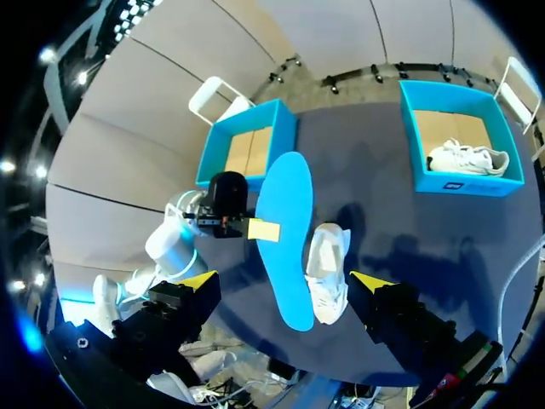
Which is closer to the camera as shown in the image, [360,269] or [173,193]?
[360,269]

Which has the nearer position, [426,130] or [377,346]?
[377,346]

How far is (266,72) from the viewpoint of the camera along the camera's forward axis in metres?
1.822

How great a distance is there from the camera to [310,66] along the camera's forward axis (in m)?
1.285

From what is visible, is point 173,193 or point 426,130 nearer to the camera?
point 426,130

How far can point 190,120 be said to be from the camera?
1545 millimetres

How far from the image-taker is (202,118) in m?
1.611

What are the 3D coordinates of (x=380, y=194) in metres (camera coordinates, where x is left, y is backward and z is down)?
(-0.273, -0.462, -0.043)

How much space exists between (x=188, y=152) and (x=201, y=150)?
0.533ft

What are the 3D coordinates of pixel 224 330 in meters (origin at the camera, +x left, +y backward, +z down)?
(0.277, -0.654, 0.553)

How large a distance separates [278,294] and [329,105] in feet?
5.677

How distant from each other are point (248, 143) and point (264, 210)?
23.98 inches

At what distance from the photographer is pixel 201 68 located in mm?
1298

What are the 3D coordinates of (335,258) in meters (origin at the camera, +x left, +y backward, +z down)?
(-0.136, -0.453, 0.131)

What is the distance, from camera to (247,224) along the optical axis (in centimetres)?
22.8

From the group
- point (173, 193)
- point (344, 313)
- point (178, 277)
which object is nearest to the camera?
point (178, 277)

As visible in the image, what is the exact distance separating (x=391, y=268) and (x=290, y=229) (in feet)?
1.215

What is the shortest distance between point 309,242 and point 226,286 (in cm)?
42.3

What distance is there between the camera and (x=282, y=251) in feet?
0.723

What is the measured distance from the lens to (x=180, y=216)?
339 mm

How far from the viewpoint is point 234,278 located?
2.201 feet

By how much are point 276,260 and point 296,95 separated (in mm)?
1999

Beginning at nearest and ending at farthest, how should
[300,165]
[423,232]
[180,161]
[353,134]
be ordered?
[300,165] → [423,232] → [353,134] → [180,161]
